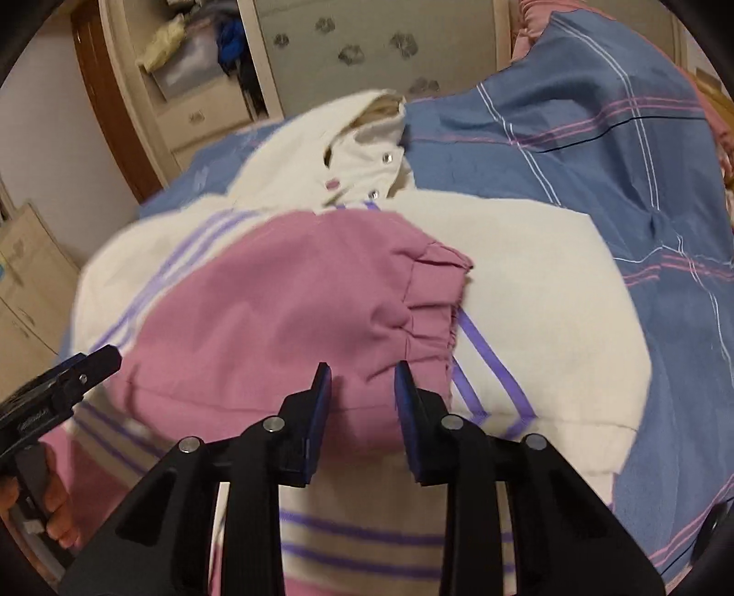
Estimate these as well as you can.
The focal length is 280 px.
Operator: What's the 3D distance pixel (248, 174) to pixel (525, 153)?
[A] 22.5 centimeters [B] 44.7 centimeters
Robot: B
Operator: I want to know how far pixel (555, 412) is from the camera.
[A] 6.0 centimeters [B] 11.0 centimeters
Robot: B
Operator: which one closer to camera, pixel (455, 67) or pixel (316, 492)?
[A] pixel (455, 67) [B] pixel (316, 492)
Robot: B
Operator: Can you measure pixel (206, 97) to pixel (455, 67)?
[A] 90.1 centimeters [B] 131.1 centimeters [C] 61.9 centimeters
Robot: A
Operator: Along the viewing direction, how far away is pixel (206, 97)?
[A] 36.5 centimeters [B] 17.9 centimeters [C] 8.8 centimeters [D] 74.5 centimeters
Robot: D
Operator: Which has the larger distance to the camera, pixel (248, 174) or pixel (184, 432)?
[A] pixel (248, 174) [B] pixel (184, 432)
Robot: A
Operator: How far into the scene is pixel (525, 153), counting from the camera?
[A] 22.4 centimeters [B] 12.9 centimeters [C] 38.7 centimeters
Robot: C
